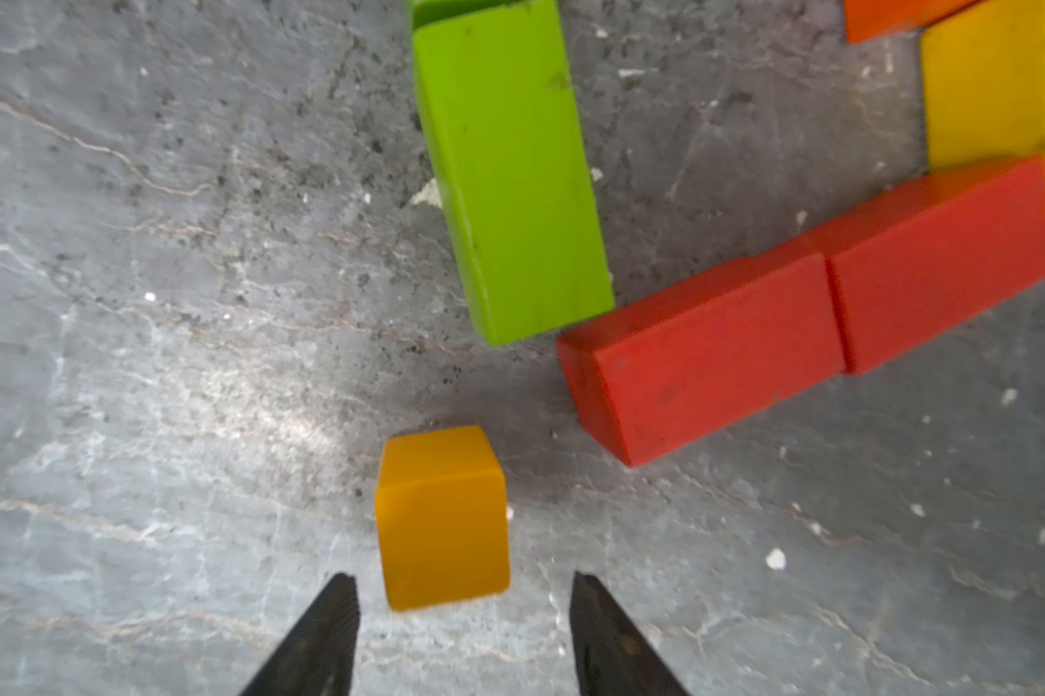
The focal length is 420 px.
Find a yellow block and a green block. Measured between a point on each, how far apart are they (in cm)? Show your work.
Yellow block: pixel (440, 489), depth ~ 9.4 cm
Green block: pixel (490, 58), depth ~ 8.2 cm
Gap in the image plane ~ 8.3 cm
Depth gap = 9.4 - 8.2 = 1.2 cm
Straight-line distance = sqrt(gap in the image plane**2 + depth gap**2) = sqrt(8.3**2 + 1.2**2) = 8.4 cm
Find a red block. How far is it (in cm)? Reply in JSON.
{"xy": [702, 354], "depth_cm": 9.8}
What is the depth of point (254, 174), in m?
0.107
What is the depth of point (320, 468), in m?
0.121
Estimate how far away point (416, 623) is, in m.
0.132
